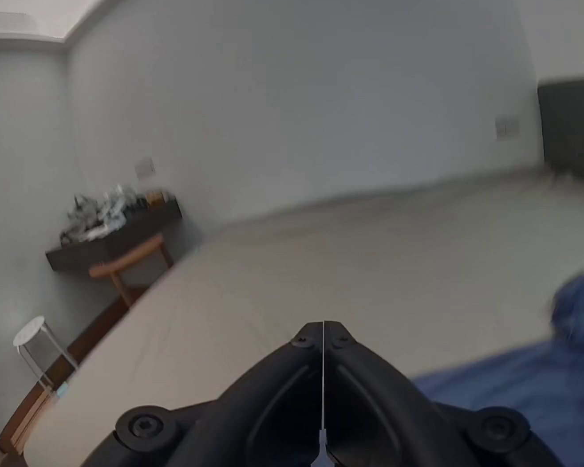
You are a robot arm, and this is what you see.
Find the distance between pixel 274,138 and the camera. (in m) 1.238
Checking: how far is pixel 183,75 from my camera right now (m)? 1.185
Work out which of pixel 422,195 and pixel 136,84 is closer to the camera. pixel 422,195
